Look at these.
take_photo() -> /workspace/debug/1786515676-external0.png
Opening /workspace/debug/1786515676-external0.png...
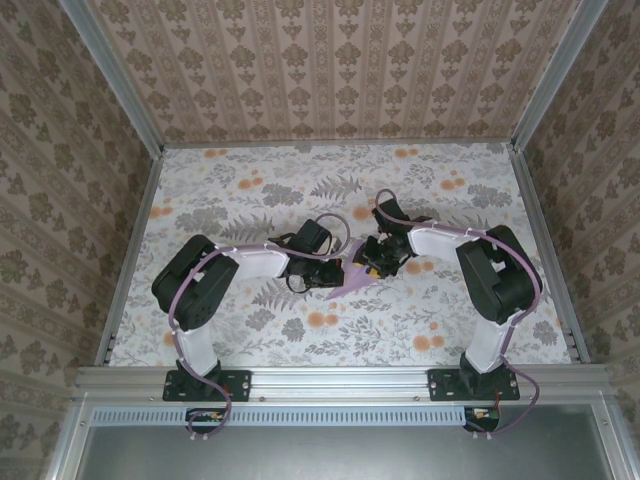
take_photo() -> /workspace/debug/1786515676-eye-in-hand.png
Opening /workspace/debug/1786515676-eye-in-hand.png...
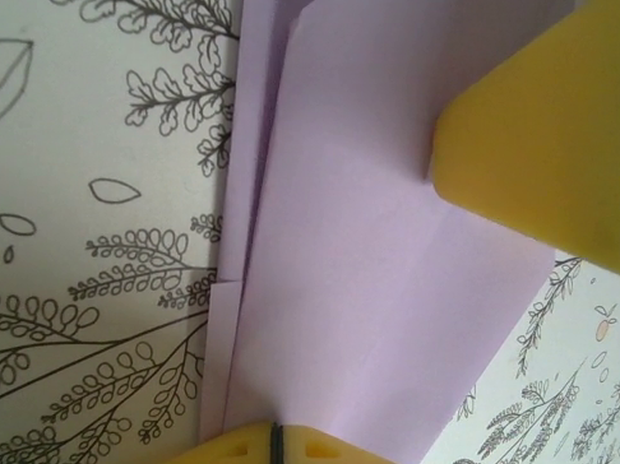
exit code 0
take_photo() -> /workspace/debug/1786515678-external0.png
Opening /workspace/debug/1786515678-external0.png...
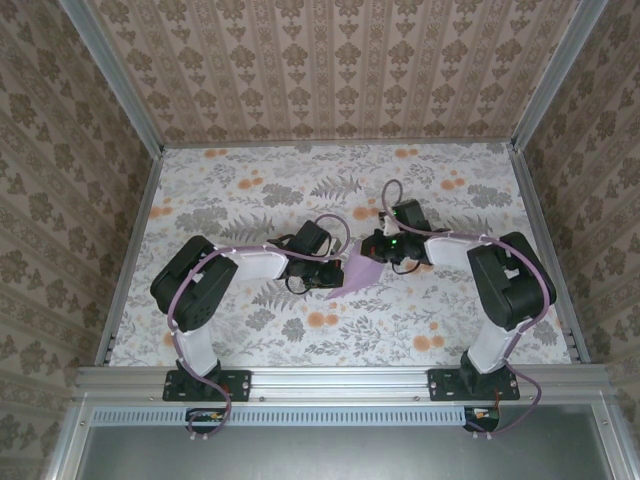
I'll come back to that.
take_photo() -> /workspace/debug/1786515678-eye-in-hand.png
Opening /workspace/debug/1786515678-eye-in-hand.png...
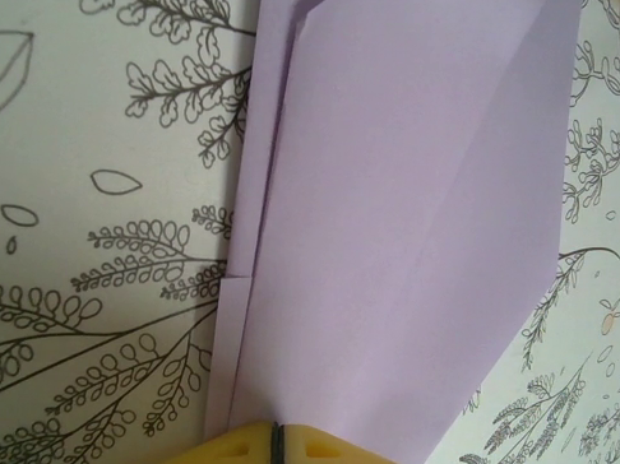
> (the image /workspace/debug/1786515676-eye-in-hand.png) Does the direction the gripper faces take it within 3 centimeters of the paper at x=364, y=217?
No.
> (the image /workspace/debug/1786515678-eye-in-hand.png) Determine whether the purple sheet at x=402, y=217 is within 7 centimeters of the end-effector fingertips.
Yes.
